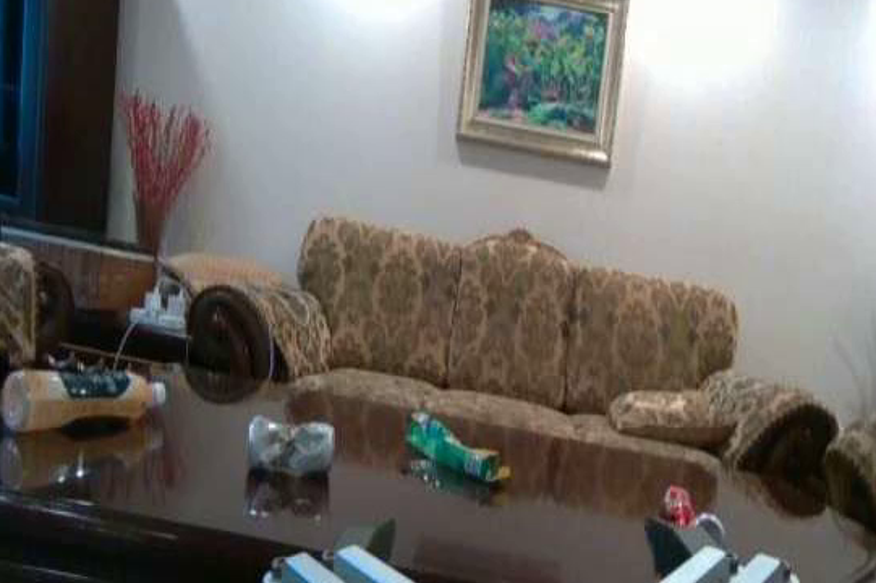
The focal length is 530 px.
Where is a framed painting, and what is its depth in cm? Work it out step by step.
Pixel: (543, 63)
Opposite edges: (465, 56), (621, 74)
Size in pixels = sqrt((621 - 465)**2 + (74 - 56)**2) = 157 px
True size ~ 79.5 cm
Depth = focal length * true size / size in pixels = 530 * 79.5 / 157 = 268.4 cm
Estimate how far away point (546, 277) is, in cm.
245.2
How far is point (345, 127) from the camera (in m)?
2.725
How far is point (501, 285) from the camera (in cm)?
244.1
